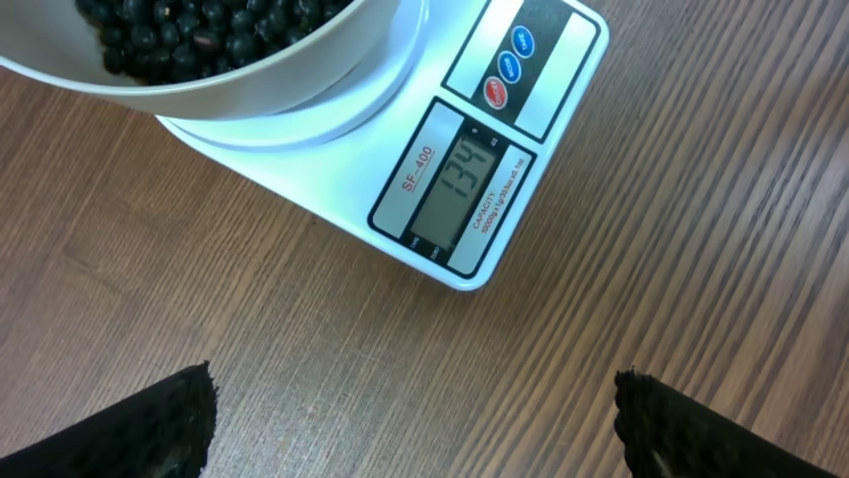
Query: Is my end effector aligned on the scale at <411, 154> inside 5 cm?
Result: yes
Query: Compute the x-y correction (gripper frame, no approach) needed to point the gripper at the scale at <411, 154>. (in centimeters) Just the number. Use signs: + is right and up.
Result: (-0.6, 2.0)
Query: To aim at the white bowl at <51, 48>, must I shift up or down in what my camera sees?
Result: up
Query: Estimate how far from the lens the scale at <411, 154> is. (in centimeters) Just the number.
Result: 19.8
